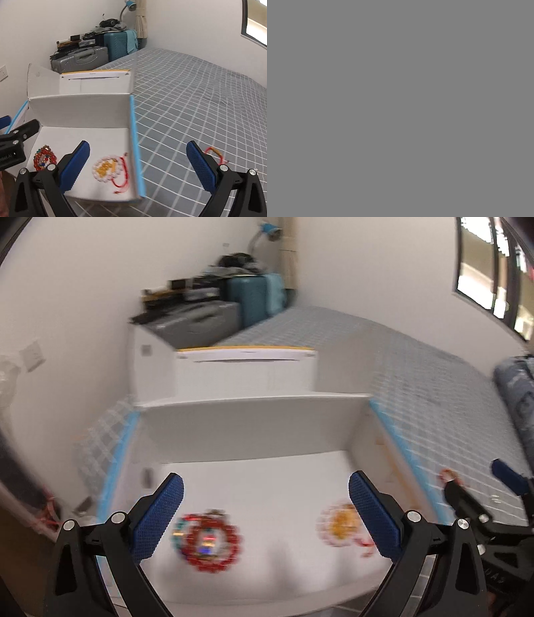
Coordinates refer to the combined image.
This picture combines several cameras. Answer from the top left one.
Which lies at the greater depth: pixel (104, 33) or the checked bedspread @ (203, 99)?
pixel (104, 33)
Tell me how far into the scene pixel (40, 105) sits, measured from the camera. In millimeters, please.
approximately 286 mm
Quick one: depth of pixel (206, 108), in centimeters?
approximately 45.6 cm
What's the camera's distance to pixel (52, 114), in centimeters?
approximately 30.9 cm
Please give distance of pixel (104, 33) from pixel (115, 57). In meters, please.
approximately 0.246 m
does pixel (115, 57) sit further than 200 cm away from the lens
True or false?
false
